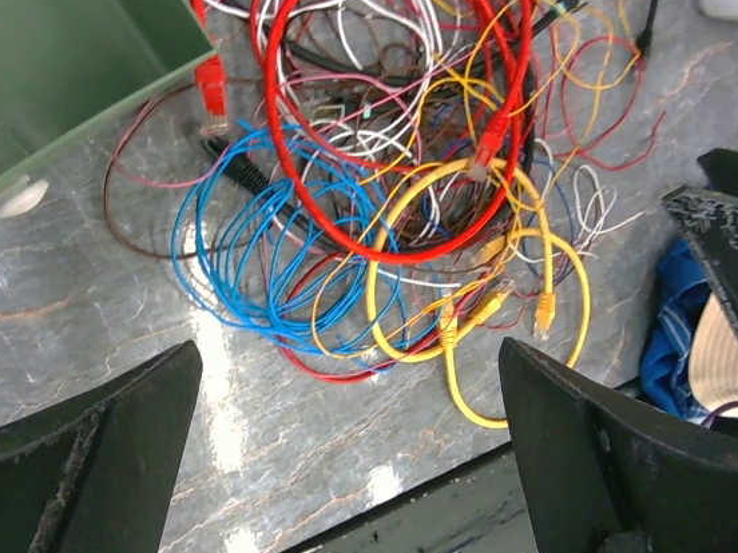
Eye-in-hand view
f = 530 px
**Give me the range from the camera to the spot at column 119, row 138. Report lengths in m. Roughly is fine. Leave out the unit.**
0.24

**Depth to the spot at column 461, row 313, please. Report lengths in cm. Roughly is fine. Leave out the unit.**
38

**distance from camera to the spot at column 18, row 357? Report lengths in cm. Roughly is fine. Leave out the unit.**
23

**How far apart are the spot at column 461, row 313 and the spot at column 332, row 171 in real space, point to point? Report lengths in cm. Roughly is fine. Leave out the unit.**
15

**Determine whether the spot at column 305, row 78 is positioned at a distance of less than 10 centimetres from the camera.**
no

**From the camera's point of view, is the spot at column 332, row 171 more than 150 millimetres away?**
yes

